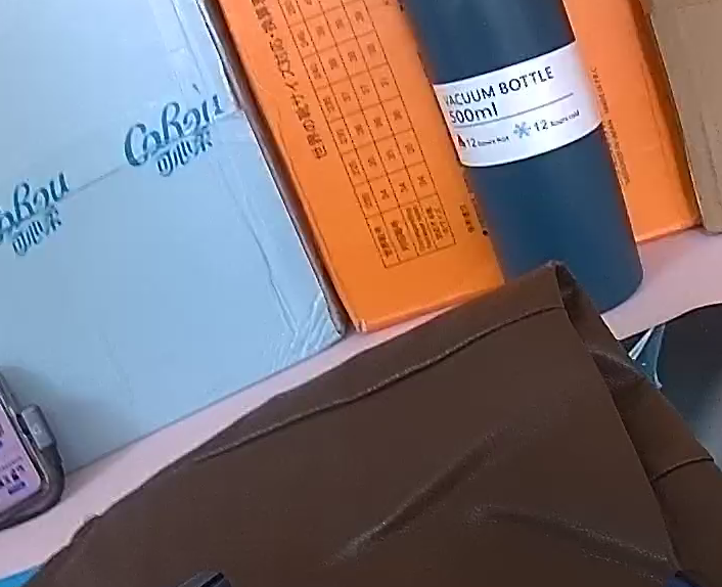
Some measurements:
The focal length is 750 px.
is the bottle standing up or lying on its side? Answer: standing upright
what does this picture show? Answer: a piece of smooth brown material in front of a light blue box, an orange box and a dark blue vacuum bottle on a pale pink surface.
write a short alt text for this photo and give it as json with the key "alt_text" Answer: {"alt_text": "a dark blue bottle and several boxes standing on a pale surface behind brown material"}
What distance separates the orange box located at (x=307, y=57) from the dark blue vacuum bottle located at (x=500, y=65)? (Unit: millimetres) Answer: About 115 millimetres.
